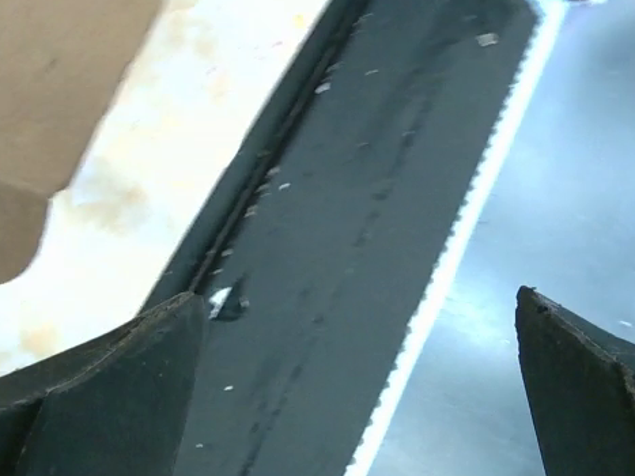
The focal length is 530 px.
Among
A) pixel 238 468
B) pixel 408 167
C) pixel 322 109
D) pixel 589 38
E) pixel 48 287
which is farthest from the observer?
pixel 589 38

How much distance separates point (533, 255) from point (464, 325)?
78mm

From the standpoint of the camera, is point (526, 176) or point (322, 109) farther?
point (526, 176)

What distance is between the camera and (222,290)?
0.251m

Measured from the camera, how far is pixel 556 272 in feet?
1.200

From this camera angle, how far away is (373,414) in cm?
28.6

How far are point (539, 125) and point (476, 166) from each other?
0.072m

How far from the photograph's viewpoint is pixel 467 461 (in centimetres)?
32.1

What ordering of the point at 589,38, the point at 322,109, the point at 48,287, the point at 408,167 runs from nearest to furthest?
the point at 48,287, the point at 322,109, the point at 408,167, the point at 589,38

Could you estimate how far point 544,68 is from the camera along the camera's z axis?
0.363m

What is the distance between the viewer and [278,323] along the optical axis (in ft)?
0.859

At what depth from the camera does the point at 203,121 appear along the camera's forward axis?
0.249m

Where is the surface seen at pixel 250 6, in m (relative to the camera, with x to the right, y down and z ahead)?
(-0.032, -0.113, 0.261)

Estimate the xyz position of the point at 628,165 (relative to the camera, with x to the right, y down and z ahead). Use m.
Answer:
(0.252, -0.059, 0.412)

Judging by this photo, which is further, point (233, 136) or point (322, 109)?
point (322, 109)

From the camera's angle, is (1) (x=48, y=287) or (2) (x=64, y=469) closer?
(2) (x=64, y=469)

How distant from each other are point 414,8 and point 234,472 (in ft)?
0.877

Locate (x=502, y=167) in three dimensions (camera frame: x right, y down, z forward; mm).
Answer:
(121, -46, 341)

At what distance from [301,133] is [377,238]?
0.070 m

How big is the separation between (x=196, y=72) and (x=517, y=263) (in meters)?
0.232

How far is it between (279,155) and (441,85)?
116mm

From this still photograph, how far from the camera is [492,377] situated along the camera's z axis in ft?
1.094

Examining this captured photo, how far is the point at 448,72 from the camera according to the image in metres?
0.317
